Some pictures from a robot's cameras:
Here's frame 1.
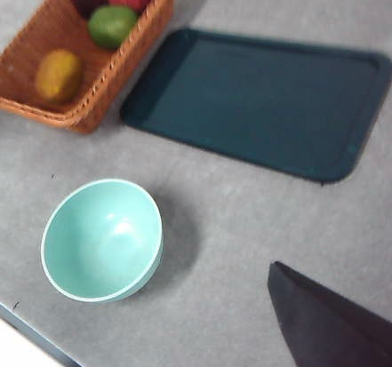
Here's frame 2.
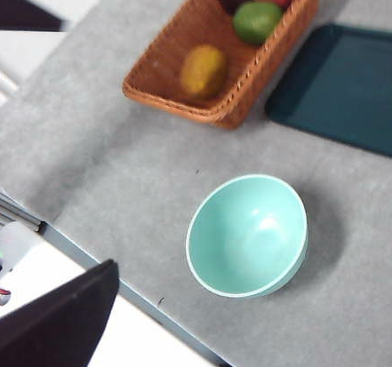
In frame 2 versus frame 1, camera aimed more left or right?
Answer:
left
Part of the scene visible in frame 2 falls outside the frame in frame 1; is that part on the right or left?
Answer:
left
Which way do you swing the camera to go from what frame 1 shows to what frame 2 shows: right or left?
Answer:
left
